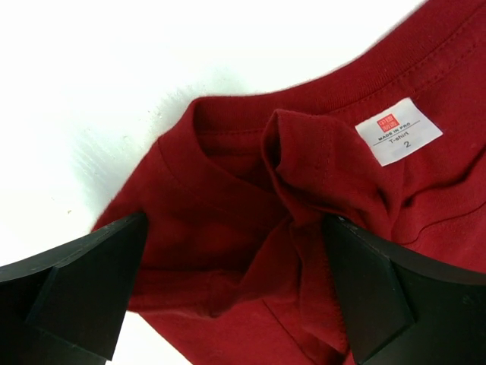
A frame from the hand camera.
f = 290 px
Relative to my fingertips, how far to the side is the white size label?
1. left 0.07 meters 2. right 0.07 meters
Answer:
2.
